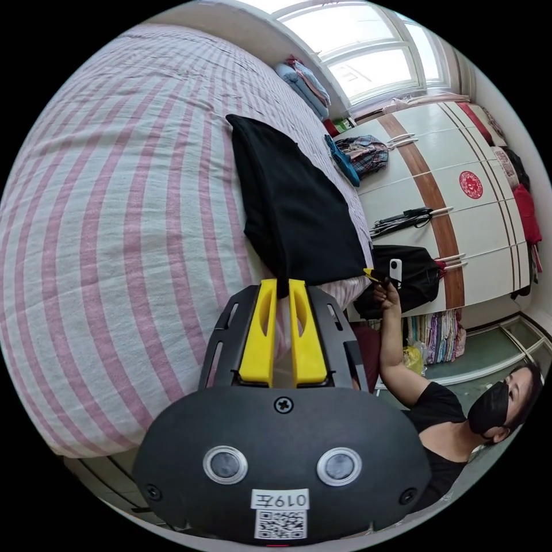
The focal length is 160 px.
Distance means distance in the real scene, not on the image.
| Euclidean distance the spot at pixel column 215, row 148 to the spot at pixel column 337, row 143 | 252 cm |
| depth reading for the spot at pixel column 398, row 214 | 166 cm |
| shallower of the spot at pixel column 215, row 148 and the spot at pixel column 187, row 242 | the spot at pixel column 187, row 242 |
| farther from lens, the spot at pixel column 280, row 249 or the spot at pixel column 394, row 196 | the spot at pixel column 394, row 196 |
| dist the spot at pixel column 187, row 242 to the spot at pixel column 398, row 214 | 238 cm |
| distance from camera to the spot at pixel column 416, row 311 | 162 cm |
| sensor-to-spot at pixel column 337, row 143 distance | 177 cm |
